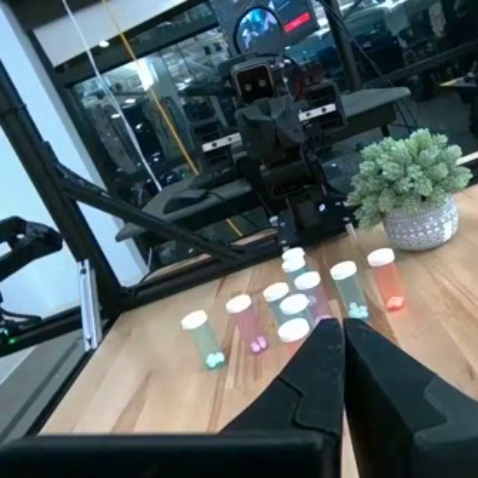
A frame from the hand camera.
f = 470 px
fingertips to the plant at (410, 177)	44.6 cm.
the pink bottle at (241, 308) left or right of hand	Left.
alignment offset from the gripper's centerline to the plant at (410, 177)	Right by 11.0 cm, down by 4.5 cm.
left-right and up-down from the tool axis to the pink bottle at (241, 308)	Left by 7.5 cm, down by 16.3 cm.
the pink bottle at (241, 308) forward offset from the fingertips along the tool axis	33.4 cm.
